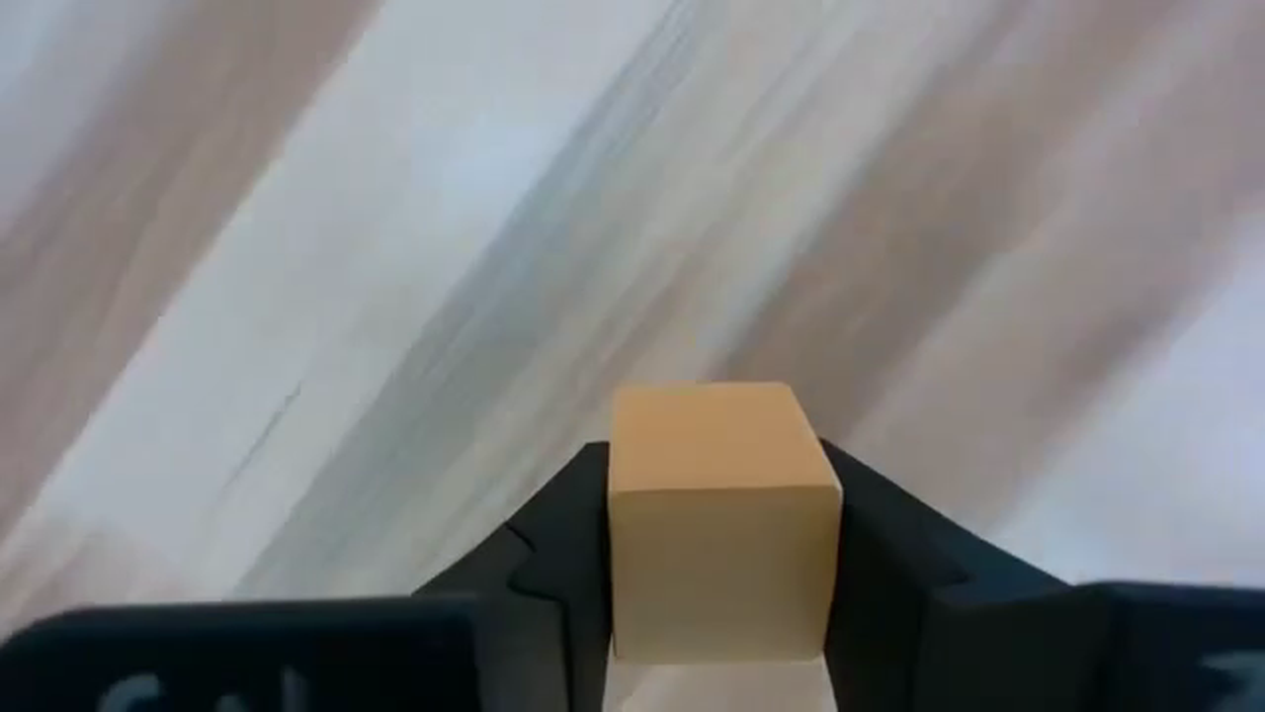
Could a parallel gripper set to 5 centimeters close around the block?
yes

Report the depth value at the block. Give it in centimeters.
7.9 centimeters

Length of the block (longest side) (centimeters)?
4.1 centimeters

